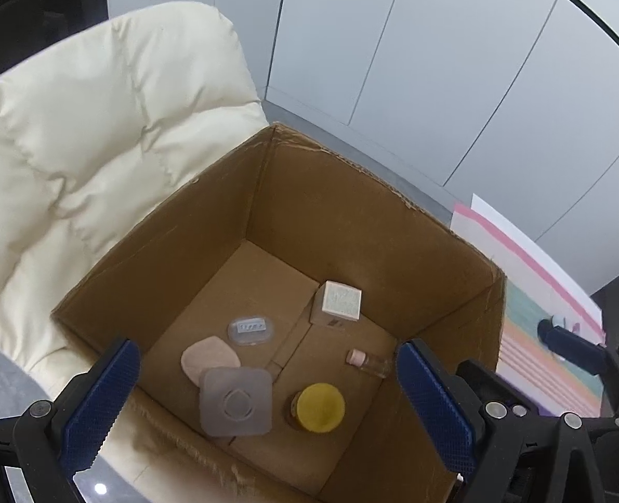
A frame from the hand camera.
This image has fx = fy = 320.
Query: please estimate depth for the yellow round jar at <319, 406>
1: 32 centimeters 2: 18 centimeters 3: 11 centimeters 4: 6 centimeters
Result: 1
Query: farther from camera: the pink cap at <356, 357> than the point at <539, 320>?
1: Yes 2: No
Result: 2
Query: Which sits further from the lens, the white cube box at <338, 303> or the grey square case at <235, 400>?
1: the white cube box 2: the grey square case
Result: 1
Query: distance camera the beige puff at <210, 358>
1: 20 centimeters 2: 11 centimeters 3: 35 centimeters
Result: 3
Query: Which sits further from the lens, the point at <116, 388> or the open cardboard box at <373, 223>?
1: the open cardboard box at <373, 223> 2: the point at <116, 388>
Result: 1
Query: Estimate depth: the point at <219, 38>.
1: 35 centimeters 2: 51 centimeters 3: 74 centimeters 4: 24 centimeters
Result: 1
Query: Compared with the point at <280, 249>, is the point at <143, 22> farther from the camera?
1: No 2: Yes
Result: 1
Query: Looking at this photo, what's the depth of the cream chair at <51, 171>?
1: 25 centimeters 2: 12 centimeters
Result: 1
